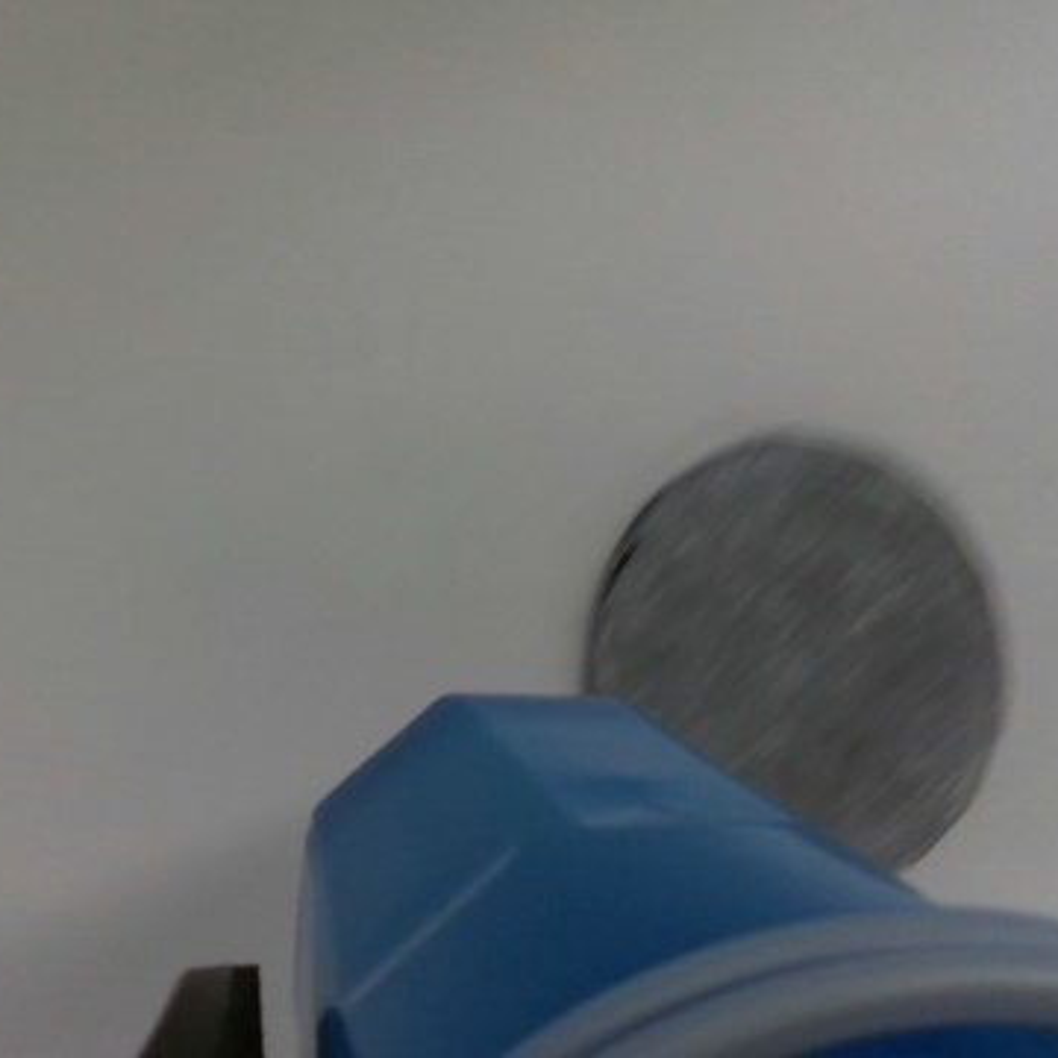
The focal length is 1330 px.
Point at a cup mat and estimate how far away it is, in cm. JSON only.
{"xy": [806, 624], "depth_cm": 26.8}
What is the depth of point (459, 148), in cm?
25.8
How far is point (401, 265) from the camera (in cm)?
25.6
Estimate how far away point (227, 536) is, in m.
0.248
